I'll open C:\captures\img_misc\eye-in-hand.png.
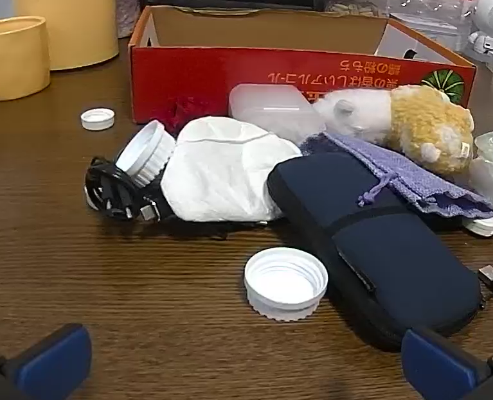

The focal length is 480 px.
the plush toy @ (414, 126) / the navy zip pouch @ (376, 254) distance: 14.6 centimetres
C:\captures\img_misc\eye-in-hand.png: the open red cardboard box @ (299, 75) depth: 40.3 centimetres
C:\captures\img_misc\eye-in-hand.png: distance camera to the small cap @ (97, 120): 40.1 centimetres
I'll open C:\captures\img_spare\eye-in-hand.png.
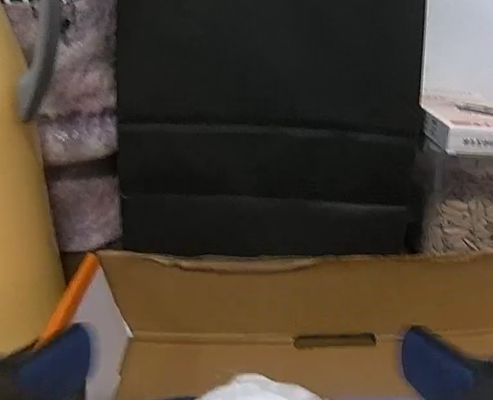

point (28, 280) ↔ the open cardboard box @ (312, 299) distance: 19.6 centimetres
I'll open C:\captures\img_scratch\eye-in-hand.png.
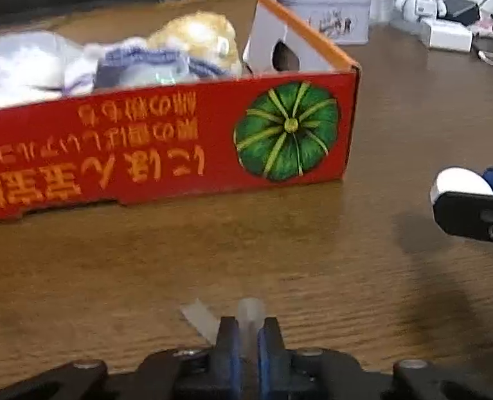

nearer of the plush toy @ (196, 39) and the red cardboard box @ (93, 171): the red cardboard box
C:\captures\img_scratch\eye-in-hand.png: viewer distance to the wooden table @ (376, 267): 22.1 centimetres
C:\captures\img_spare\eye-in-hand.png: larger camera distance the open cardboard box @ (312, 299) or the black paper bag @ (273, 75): the black paper bag
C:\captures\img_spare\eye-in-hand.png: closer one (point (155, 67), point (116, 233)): point (155, 67)
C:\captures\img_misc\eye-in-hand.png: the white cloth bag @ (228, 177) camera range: 28.4 centimetres
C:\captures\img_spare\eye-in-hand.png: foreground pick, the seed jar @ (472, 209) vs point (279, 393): point (279, 393)
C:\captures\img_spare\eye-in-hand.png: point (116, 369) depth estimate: 28.5 centimetres
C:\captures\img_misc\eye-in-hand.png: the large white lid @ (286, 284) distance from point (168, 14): 45.5 centimetres
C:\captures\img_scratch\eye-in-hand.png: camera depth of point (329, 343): 18.4 centimetres
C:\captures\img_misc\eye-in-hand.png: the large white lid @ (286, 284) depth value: 22.7 centimetres
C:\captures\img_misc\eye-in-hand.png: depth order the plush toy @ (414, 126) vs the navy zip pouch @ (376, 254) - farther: the plush toy
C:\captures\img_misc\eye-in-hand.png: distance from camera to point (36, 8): 50.2 centimetres
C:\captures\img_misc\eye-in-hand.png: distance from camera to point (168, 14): 56.9 centimetres
